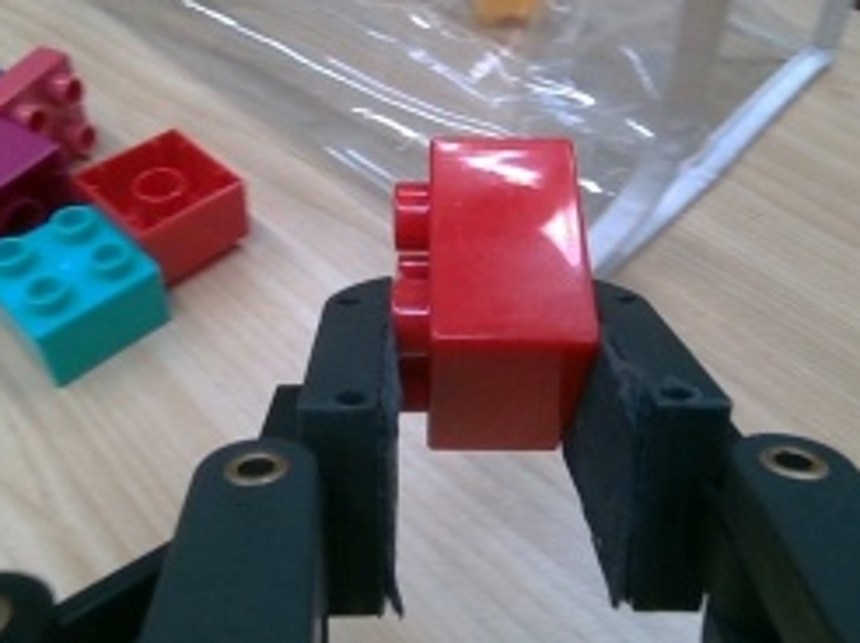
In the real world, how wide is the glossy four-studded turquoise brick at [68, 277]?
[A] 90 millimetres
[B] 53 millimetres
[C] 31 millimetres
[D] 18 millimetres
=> [C] 31 millimetres
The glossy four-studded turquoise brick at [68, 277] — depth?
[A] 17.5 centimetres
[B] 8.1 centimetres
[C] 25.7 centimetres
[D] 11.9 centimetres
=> [A] 17.5 centimetres
